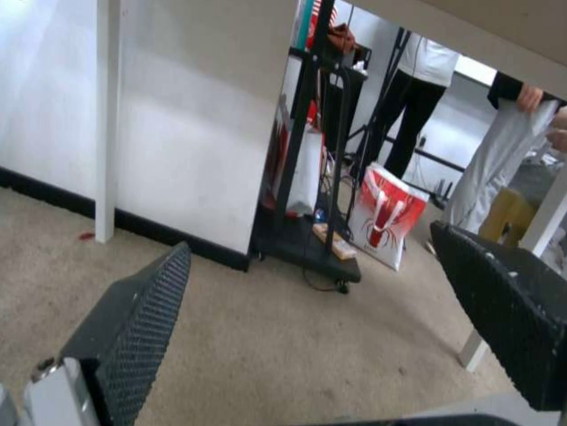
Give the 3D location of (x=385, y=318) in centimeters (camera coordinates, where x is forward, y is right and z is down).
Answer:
(105.0, 37.1, 28.8)

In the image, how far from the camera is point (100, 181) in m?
0.810

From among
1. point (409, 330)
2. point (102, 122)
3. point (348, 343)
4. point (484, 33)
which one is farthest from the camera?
point (409, 330)

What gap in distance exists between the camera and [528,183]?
1.726m

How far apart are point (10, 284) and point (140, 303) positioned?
32.92 inches

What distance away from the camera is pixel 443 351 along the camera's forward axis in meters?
1.012

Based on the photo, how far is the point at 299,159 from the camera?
109.2cm

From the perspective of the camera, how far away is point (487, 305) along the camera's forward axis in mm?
85

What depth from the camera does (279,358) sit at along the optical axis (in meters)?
0.747

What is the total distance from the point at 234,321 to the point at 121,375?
75.8 centimetres

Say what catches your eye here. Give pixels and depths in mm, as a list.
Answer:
- black cart (308,238): 1152 mm

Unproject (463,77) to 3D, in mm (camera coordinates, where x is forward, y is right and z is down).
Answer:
(2656, 1657, -935)

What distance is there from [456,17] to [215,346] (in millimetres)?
799

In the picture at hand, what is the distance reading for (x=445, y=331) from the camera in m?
1.116

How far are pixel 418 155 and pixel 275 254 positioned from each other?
2.299 meters

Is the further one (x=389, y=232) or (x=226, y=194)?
(x=389, y=232)

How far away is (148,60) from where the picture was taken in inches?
31.64
